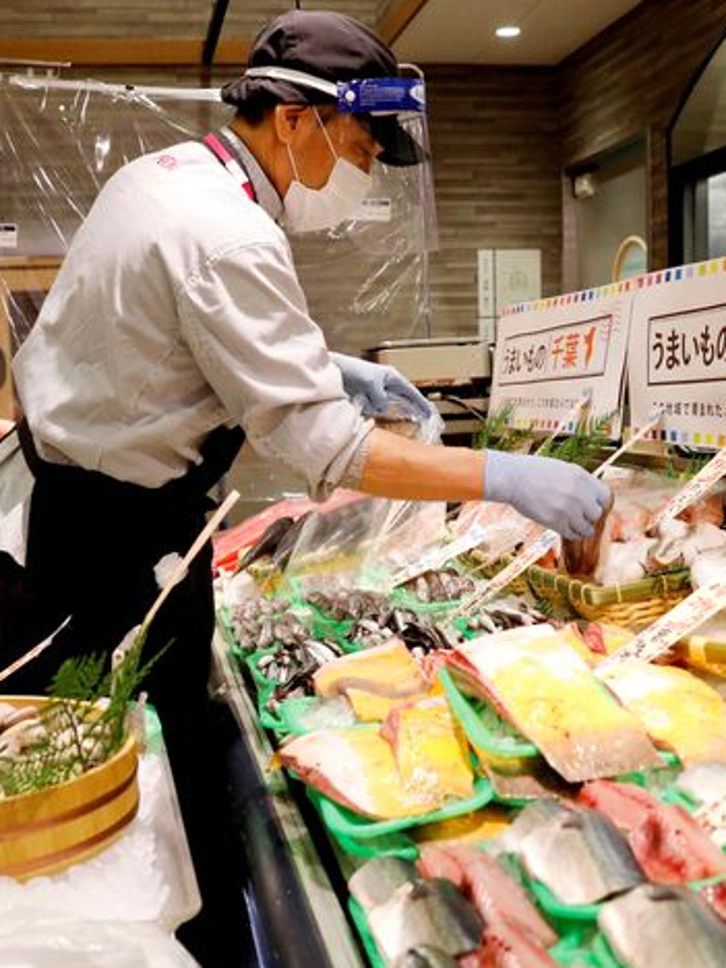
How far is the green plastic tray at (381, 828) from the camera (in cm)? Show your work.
Endpoints: (319, 809), (494, 799)
Real span ≈ 23.1 cm
Apparent span = √((494 − 319)² + (809 − 799)²) = 175 px
Focal length ≈ 1150 px
Depth = focal length × real span ÷ apparent span = 1150 × 23.1 ÷ 175 = 151.8 cm
